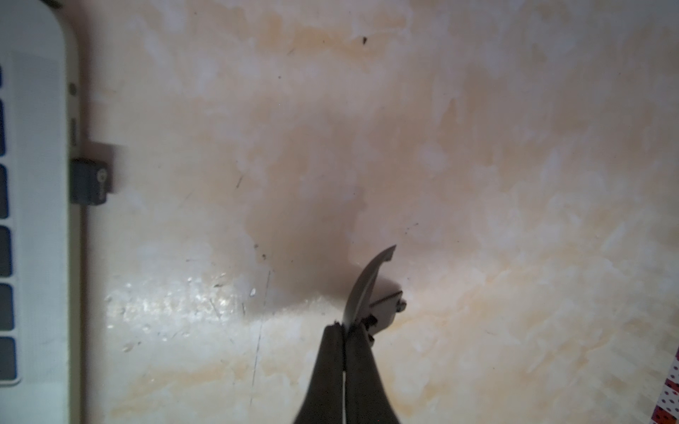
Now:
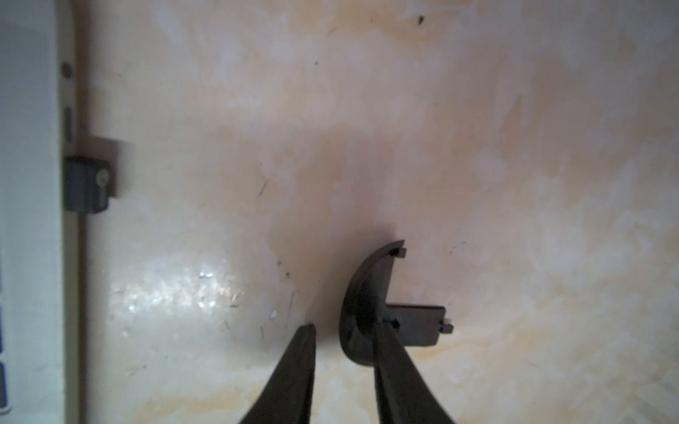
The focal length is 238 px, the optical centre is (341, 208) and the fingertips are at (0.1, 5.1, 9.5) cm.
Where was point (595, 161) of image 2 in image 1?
[523, 151]
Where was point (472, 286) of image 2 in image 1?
[427, 262]
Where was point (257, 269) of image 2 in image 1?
[236, 252]
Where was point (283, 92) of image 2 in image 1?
[253, 101]
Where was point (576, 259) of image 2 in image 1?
[517, 236]
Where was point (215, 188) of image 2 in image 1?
[197, 183]
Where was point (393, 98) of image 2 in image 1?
[346, 103]
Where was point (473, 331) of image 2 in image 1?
[432, 303]
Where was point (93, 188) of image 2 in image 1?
[95, 183]
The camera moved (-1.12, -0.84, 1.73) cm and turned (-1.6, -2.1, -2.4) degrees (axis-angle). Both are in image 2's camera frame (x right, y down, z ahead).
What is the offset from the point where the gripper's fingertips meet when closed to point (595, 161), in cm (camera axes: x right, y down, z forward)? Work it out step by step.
Match in image 1: (523, 151)
Lens distortion: small
Corrected for the turn = (523, 151) rotated by (1.6, 2.1, 2.4) degrees = (541, 150)
Shift in x = 541 - 595 = -54 px
Pixels from centre = 541 - 341 = 200 px
Depth = (focal length * move right - pixels from centre * move ahead) / shift = (238 * (-1.12) - 200 * 1.73) / (-54) = (-266.56 - 346) / (-54) = -612.56 / (-54) = 11.3 cm
Right of the camera: about 12.1 cm
Down from the camera: about -2.1 cm
From the fingertips = (right, down, depth) - fingertips = (12.1, -2.1, 11.3) - (0.1, 5.1, 9.5) = (12.0, -7.2, 1.8) cm
Between the fingers? no
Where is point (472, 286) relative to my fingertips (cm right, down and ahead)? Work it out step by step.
Match in image 1: (427, 262)
Lens distortion: small
Corrected for the turn = (427, 262) rotated by (1.6, 2.1, 2.4) degrees = (434, 260)
Shift in x = 434 - 472 = -38 px
Pixels from centre = 434 - 341 = 93 px
Depth = (focal length * move right - pixels from centre * move ahead) / shift = (238 * (-1.12) - 93 * 1.73) / (-38) = (-266.56 - 160.89) / (-38) = -427.45 / (-38) = 11.2 cm
Right of the camera: about 6.1 cm
Down from the camera: about 3.4 cm
From the fingertips = (right, down, depth) - fingertips = (6.1, 3.4, 11.2) - (0.1, 5.1, 9.5) = (6.0, -1.7, 1.7) cm
Between the fingers? no
